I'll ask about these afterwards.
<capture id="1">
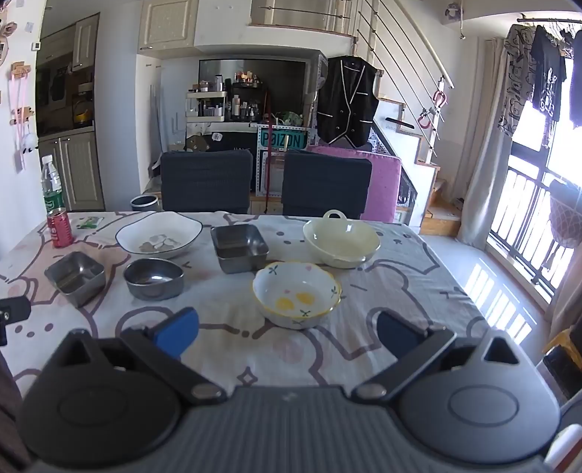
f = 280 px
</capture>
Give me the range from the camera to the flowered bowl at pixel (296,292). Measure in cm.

48.5 cm

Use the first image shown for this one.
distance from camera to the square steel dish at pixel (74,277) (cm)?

44.0 cm

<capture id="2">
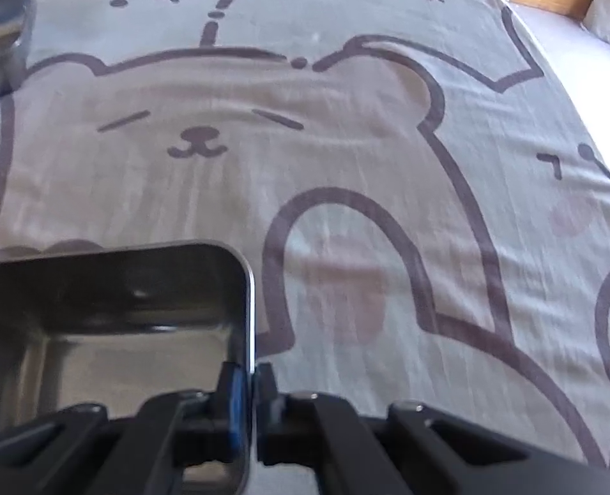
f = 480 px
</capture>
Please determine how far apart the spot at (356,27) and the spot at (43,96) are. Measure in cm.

25.7 cm

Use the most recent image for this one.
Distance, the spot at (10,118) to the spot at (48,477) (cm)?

31.4 cm

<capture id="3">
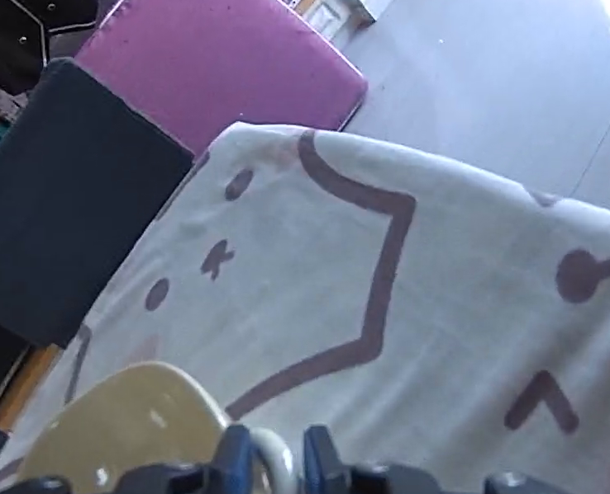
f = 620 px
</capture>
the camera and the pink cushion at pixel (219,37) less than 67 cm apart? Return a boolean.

false

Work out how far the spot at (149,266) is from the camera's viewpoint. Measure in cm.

41.6 cm

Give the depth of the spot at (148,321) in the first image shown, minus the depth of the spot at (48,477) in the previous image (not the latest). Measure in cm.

33.0 cm

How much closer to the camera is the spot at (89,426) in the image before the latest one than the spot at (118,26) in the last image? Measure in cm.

144.2 cm

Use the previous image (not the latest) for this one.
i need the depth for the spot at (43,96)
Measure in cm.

29.9 cm

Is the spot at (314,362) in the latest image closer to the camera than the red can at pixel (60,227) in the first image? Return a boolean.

true

